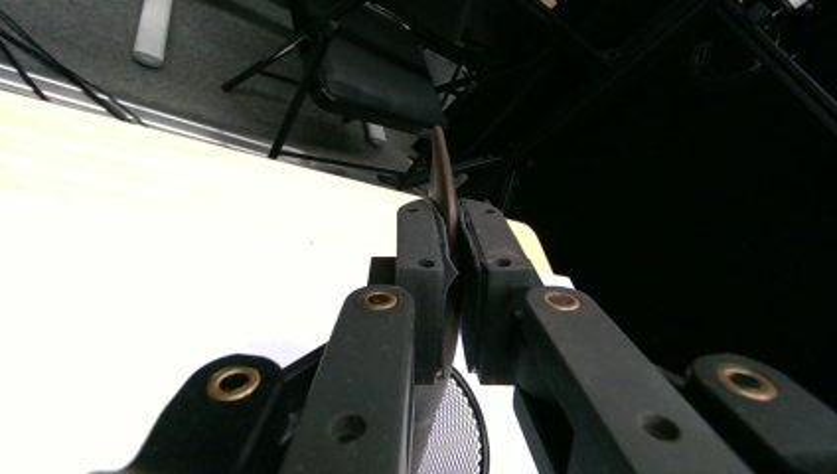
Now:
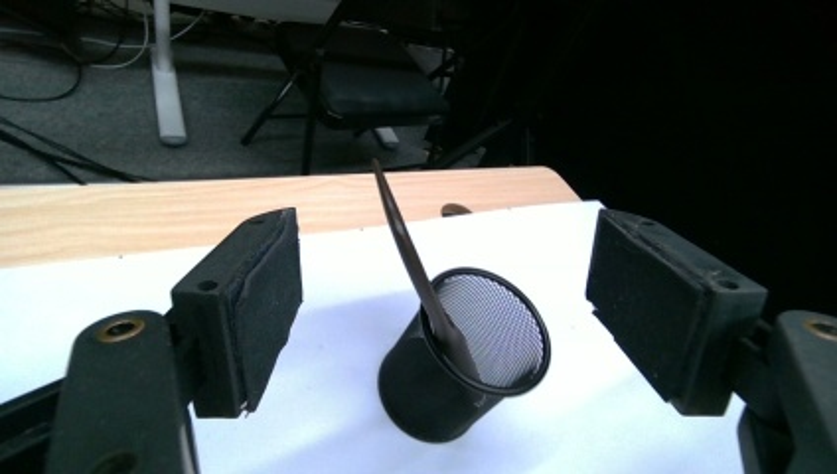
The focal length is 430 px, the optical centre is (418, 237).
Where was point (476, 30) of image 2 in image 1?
[497, 60]
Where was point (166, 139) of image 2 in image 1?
[140, 55]
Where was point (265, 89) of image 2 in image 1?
[266, 42]
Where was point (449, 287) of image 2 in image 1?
hidden
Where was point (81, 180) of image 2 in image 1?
[22, 67]
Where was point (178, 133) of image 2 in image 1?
[155, 54]
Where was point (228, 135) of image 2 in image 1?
[210, 74]
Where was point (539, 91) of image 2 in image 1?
[537, 140]
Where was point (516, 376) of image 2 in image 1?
out of view
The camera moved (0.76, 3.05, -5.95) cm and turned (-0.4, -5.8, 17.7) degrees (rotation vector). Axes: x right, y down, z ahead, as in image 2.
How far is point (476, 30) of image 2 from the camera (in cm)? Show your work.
Same point in image 1: (497, 60)
Lens distortion: small
Without the rotation = (497, 60) rotated by (0.4, 5.8, -17.7) degrees = (483, 31)
Shift in x = 483 - 476 = 7 px, too small to triangulate
Estimated depth ≈ 116.5 cm
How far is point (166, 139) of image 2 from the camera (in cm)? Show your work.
Same point in image 1: (140, 55)
Lens distortion: small
Without the rotation = (140, 55) rotated by (0.4, 5.8, -17.7) degrees = (158, 144)
Shift in x = 158 - 166 = -8 px, too small to triangulate
Estimated depth ≈ 126.8 cm
